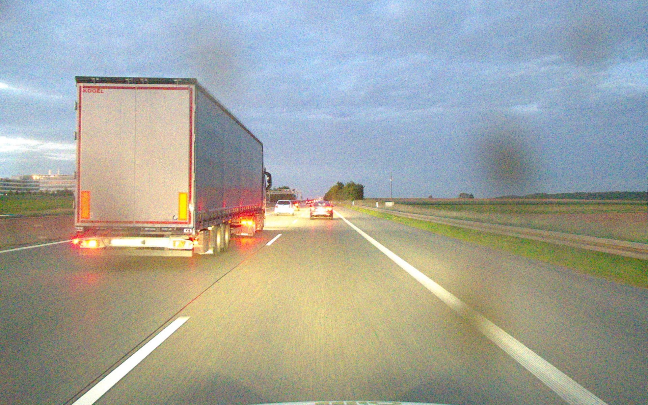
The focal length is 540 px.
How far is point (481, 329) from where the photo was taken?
650 centimetres

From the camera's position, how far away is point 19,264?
12.8m

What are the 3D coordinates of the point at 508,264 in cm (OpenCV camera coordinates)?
(441, 154, 1342)

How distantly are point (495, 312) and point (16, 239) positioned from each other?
15968 mm

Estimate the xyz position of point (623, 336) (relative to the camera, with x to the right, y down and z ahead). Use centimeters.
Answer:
(340, 151, 630)

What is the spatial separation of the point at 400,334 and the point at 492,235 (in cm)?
1429

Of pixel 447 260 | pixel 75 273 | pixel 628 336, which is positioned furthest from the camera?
pixel 447 260

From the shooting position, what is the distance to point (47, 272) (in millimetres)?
11281

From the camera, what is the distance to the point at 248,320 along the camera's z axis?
7060mm

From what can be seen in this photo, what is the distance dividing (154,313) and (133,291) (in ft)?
7.07

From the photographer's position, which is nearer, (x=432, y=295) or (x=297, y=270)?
(x=432, y=295)

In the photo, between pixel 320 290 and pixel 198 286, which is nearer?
pixel 320 290

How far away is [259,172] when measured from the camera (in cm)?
2395

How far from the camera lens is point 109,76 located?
33.5ft

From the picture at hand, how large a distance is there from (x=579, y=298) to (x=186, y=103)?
7.79 m

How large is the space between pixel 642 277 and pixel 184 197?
8793mm

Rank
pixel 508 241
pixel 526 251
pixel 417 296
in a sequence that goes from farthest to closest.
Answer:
pixel 508 241, pixel 526 251, pixel 417 296

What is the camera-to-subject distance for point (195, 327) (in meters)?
6.58

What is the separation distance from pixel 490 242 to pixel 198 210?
1148cm

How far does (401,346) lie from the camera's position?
19.0 feet

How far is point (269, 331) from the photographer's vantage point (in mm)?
6469

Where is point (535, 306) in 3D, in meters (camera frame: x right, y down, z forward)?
(3.04, 1.51, 8.04)

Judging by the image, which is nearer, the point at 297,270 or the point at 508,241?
the point at 297,270
